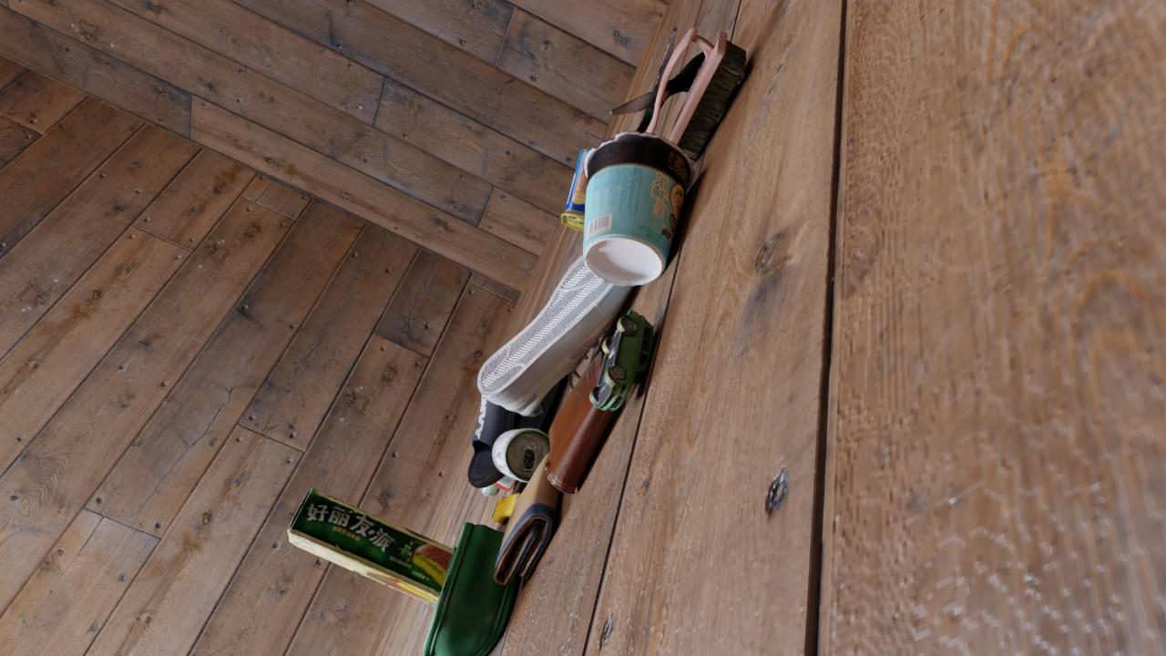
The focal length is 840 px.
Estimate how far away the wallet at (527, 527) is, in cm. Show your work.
Edge pixels: (549, 455), (506, 584)
Actual size across the view ≈ 13.1 cm
Size in pixels = √((549 - 506)² + (584 - 455)²) = 136 px
Depth = focal length · actual size / size in pixels = 840 · 13.1 / 136 = 80.9 cm
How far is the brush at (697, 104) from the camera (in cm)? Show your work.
Edge pixels: (726, 33), (667, 142)
Actual size across the view ≈ 12.7 cm
Size in pixels = √((726 - 667)² + (142 - 33)²) = 124 px
Depth = focal length · actual size / size in pixels = 840 · 12.7 / 124 = 86.0 cm
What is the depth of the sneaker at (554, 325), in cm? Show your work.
Edge pixels: (604, 281), (494, 404)
Actual size across the view ≈ 18.5 cm
Size in pixels = √((604 - 494)² + (404 - 281)²) = 165 px
Depth = focal length · actual size / size in pixels = 840 · 18.5 / 165 = 94.2 cm
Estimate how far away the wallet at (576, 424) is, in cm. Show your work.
Edge pixels: (602, 361), (548, 479)
Actual size across the view ≈ 11.9 cm
Size in pixels = √((602 - 548)² + (479 - 361)²) = 130 px
Depth = focal length · actual size / size in pixels = 840 · 11.9 / 130 = 76.9 cm
